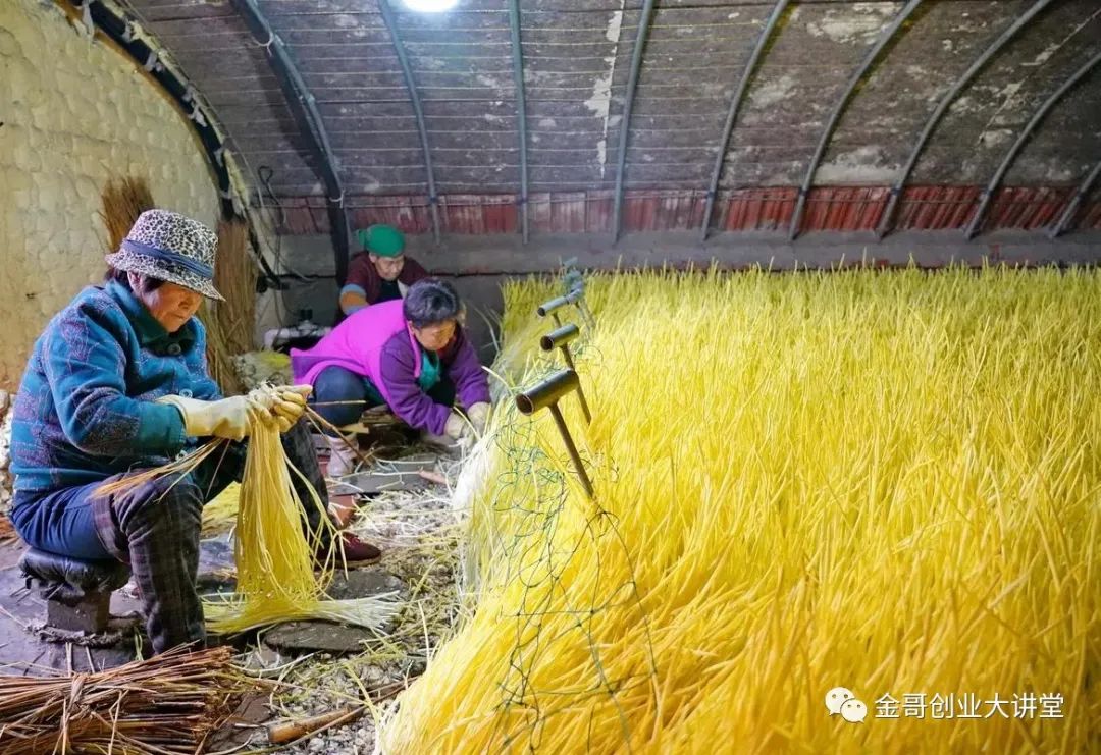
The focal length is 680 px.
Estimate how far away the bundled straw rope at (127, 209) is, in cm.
332.2
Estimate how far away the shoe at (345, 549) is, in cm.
222.7
